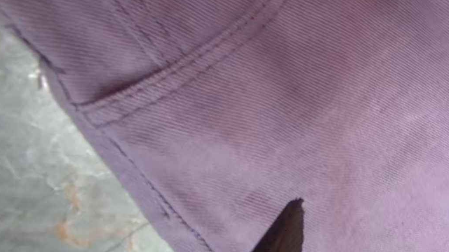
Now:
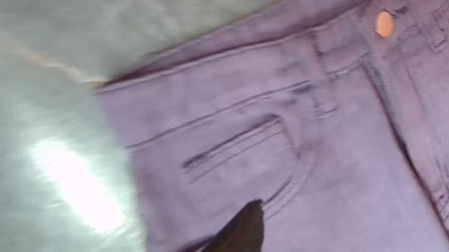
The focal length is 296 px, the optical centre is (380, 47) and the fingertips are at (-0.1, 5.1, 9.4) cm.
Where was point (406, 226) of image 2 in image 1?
[436, 53]
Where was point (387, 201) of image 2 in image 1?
[409, 21]
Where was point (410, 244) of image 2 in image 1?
[442, 76]
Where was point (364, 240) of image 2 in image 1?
[384, 76]
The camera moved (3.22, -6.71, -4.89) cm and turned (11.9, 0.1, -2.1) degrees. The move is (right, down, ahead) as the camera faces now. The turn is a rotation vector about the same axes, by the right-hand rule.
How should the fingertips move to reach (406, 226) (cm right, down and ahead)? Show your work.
Match in image 1: (436, 53)
Lens distortion: small, but non-square pixels can throw off triangulation
Estimated depth ≈ 22.5 cm
Right of the camera ≈ 1.9 cm
Down from the camera ≈ 12.8 cm
Offset = (right, down, depth) - fingertips = (1.9, 12.8, 22.5) - (-0.1, 5.1, 9.4) = (2.0, 7.7, 13.1) cm
If I closed now, would that point be between the fingertips? no
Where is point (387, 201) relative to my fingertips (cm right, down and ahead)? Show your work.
Match in image 1: (409, 21)
Lens distortion: small, but non-square pixels can throw off triangulation
Estimated depth ≈ 21.9 cm
Right of the camera ≈ 0.5 cm
Down from the camera ≈ 10.8 cm
Offset = (right, down, depth) - fingertips = (0.5, 10.8, 21.9) - (-0.1, 5.1, 9.4) = (0.6, 5.7, 12.5) cm
If I closed now, would that point be between the fingertips? no
